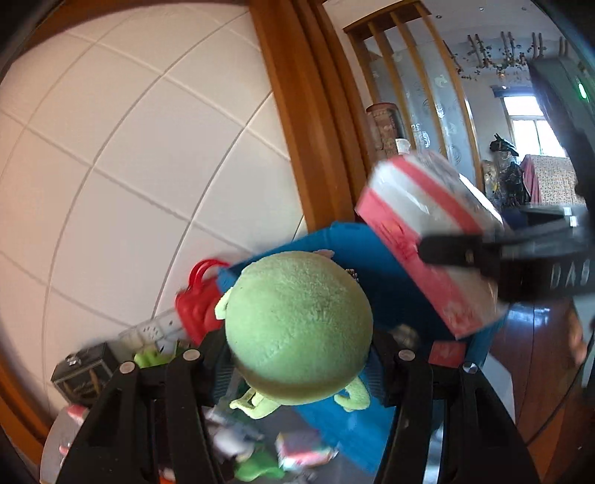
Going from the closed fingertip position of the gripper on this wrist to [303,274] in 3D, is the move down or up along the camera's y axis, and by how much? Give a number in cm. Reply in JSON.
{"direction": "up", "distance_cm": 2.6}

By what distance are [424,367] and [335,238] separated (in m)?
0.67

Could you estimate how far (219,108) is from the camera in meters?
0.71

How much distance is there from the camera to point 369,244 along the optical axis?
1.993 ft

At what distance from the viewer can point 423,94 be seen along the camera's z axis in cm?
103.8

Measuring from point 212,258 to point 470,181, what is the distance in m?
1.46

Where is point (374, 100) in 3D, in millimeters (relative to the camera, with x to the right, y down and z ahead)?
(545, -1056, 1277)

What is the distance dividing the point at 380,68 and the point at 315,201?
1247 millimetres

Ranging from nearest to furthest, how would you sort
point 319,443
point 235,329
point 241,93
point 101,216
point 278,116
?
point 235,329
point 319,443
point 101,216
point 241,93
point 278,116

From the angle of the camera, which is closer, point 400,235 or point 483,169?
point 400,235

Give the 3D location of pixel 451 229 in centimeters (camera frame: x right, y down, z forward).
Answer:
(8.5, -1.2, 10.4)

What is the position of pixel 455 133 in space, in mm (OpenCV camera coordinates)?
(971, -719, 1007)

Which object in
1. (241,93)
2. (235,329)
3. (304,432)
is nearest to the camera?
(235,329)

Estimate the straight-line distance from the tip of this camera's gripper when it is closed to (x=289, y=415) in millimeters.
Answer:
442

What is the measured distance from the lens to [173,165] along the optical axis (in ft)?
2.14

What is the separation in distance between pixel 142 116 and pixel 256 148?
46.3 cm

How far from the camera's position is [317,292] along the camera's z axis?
8.2 centimetres

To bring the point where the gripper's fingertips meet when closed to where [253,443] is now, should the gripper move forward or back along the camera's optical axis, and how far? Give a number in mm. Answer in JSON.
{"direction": "forward", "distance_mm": 164}

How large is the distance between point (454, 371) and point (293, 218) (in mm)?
920

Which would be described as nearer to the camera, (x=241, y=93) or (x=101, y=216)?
(x=101, y=216)

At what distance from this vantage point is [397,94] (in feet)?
3.79

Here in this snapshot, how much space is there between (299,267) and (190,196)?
73.8cm

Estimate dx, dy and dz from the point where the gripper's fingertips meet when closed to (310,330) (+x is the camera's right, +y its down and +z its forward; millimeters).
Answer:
(5, -8, -55)

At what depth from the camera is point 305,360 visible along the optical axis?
0.07 m

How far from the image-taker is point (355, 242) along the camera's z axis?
25.75 inches

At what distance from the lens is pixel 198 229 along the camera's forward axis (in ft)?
2.40

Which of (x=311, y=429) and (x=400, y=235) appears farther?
(x=311, y=429)
